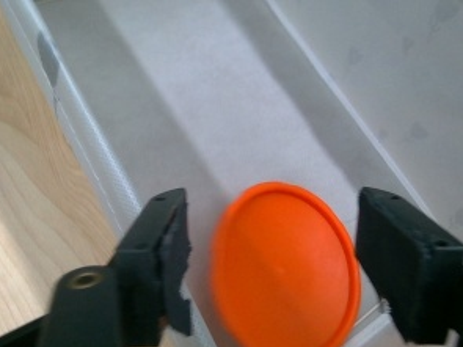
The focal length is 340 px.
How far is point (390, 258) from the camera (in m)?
0.083
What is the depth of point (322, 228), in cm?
31.9
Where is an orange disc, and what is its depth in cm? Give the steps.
Position in the image: (286, 275)
Endpoints: (209, 276), (360, 276)
Span in pixels = 360 − 209 = 151 px
Physical span ≈ 13.5 cm
Depth = focal length × physical span ÷ span in pixels = 340 × 13.5 ÷ 151 = 30.4 cm
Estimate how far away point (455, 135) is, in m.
0.302
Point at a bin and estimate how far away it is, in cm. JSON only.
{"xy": [397, 101], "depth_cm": 33.7}
